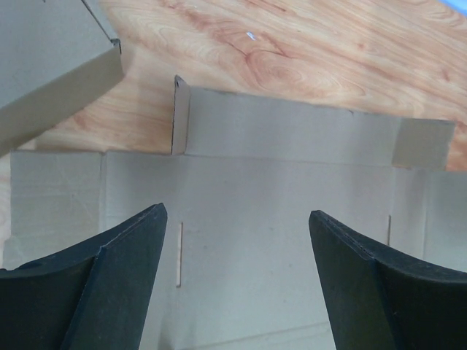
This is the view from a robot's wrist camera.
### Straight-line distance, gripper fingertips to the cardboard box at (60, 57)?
That's about 13.4 cm.

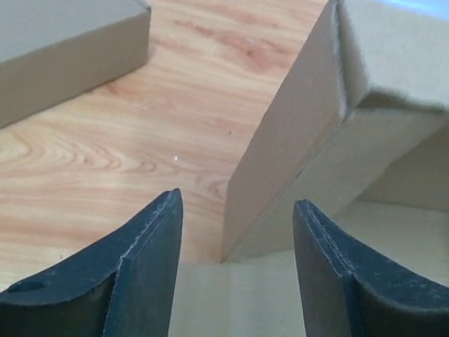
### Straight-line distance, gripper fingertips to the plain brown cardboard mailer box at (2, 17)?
That's about 29.2 cm.

